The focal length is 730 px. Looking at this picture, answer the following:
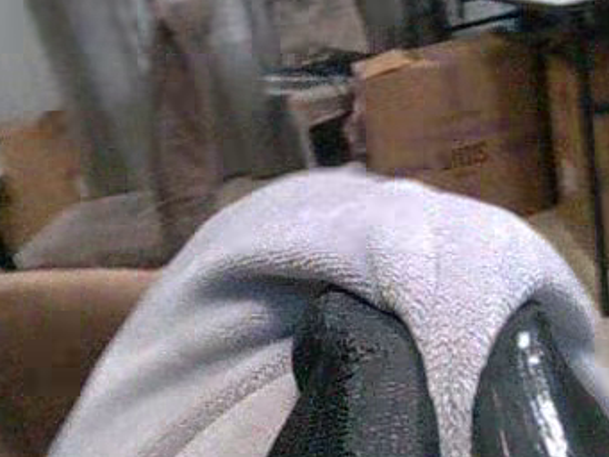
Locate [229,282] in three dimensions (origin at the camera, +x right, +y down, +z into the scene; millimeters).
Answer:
(-12, 9, 119)

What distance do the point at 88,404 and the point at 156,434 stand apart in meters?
0.026

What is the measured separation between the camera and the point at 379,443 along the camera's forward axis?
6.1cm

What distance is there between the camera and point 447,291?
2.98 inches

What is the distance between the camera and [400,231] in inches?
3.47

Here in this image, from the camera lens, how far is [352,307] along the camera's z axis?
0.078 metres

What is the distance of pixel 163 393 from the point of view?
0.123 meters

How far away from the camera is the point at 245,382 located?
0.369ft

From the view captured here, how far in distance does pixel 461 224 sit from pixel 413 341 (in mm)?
22

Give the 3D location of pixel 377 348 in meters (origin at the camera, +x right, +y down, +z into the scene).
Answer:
(0.007, 0.012, 0.070)

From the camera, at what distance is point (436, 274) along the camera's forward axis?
7.8 centimetres

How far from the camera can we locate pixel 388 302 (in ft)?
0.251

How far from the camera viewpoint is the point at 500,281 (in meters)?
0.077

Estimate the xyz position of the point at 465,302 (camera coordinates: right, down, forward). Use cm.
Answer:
(1.7, 0.8, 7.4)

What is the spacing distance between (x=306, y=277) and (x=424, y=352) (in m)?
0.032
